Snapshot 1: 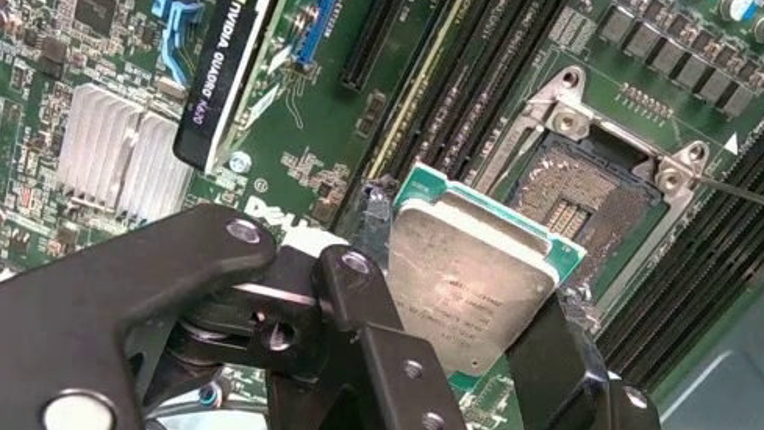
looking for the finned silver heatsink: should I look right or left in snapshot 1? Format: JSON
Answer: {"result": "left"}
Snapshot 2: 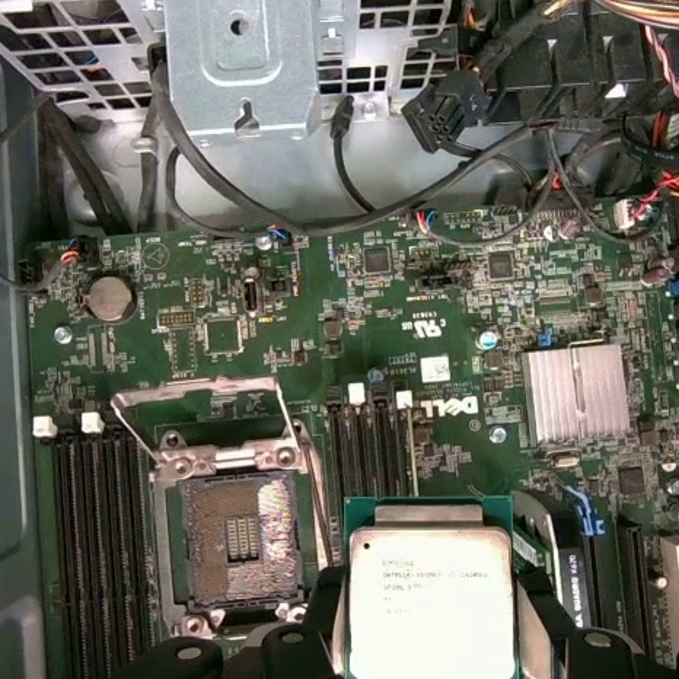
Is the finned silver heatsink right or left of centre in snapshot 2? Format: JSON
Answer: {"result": "right"}
